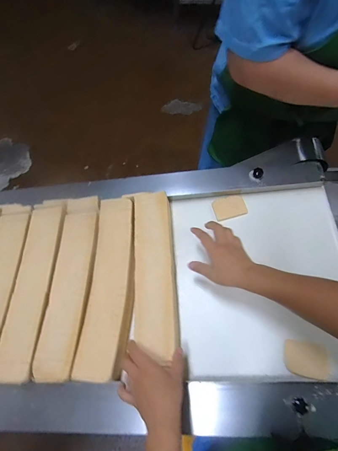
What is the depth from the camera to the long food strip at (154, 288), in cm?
57.7
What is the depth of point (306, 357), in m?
0.48
